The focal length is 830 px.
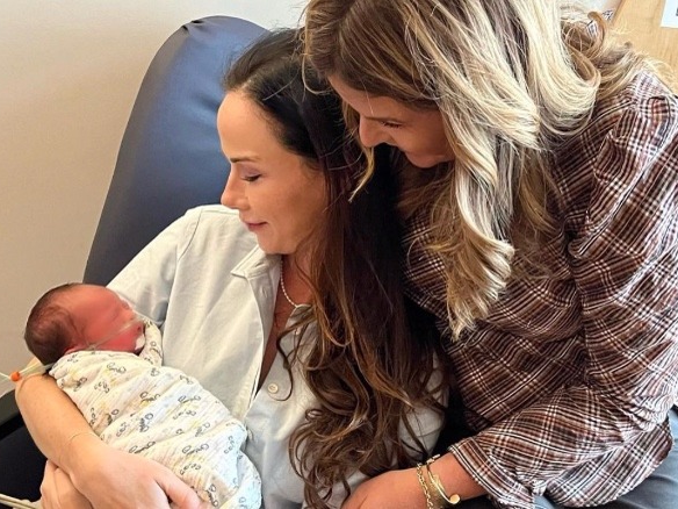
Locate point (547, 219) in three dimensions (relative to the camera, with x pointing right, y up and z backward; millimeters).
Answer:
(166, 28, -658)

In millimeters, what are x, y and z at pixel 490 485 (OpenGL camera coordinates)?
(133, -202, -727)

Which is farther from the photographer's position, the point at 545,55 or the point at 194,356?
the point at 194,356

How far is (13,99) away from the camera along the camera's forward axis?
664 millimetres

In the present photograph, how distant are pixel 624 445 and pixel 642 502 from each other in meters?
0.06

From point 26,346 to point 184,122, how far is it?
24 centimetres

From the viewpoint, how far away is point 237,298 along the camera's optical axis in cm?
73

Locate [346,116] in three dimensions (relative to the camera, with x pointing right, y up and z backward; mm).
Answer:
(6, 106, -642)

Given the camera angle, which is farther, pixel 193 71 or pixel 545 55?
pixel 193 71

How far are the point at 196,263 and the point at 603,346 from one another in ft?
1.17

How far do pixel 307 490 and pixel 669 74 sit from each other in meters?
0.46

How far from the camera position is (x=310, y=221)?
27.1 inches

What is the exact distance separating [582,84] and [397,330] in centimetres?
25

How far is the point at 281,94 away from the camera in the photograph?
64cm

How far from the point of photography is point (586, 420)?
713mm

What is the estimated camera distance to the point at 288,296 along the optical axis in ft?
2.43

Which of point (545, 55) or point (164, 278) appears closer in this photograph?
point (545, 55)

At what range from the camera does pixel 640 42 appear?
69 centimetres

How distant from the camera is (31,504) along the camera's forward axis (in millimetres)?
662

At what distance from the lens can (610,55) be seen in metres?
0.66

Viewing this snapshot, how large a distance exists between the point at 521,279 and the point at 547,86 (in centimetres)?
17
